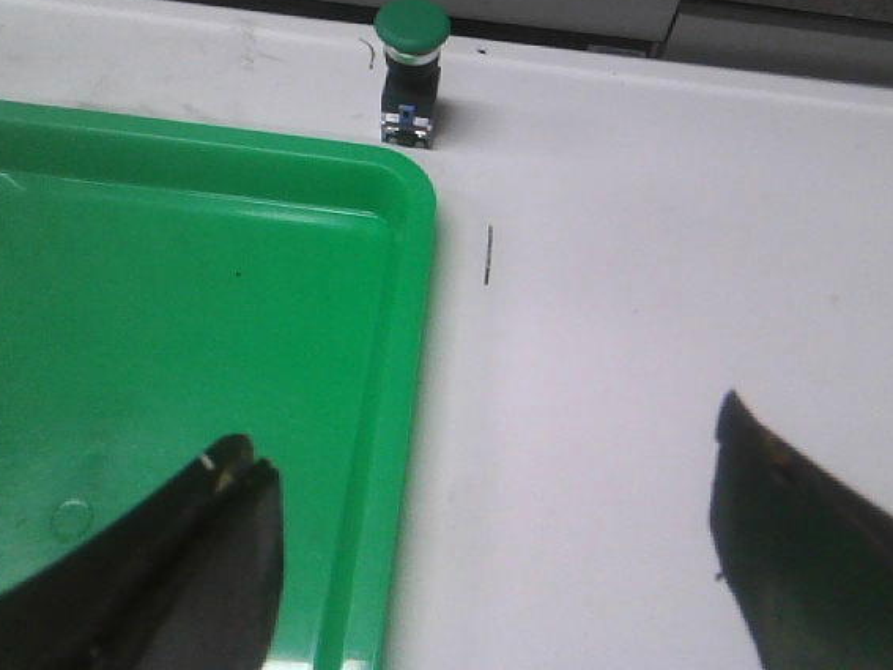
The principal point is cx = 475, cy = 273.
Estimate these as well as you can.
### Where does the green button lie, in centimeters, relative to the point between the gripper's closed fingertips? Use camera axes x right, y up, z forward.
(-3.5, 15.7, 27.4)

